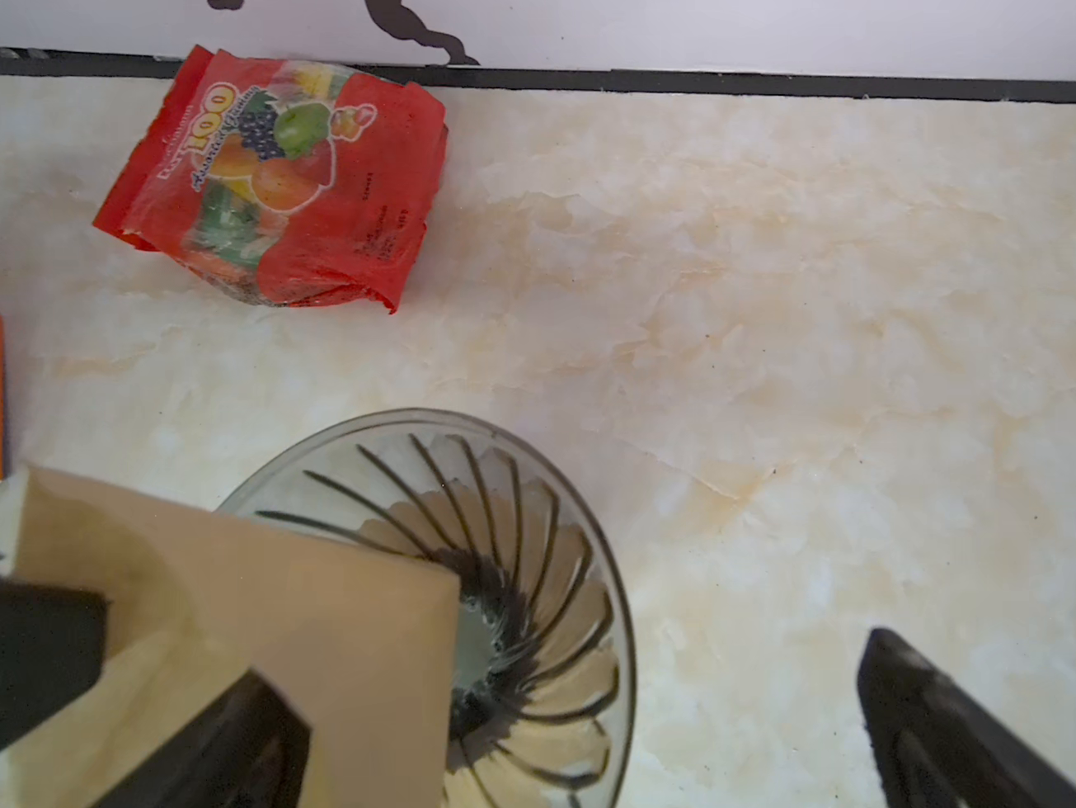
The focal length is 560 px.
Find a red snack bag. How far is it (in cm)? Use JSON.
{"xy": [279, 178], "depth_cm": 32.2}
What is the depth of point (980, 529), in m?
0.286
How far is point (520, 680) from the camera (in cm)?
15.9
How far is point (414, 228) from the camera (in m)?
0.324
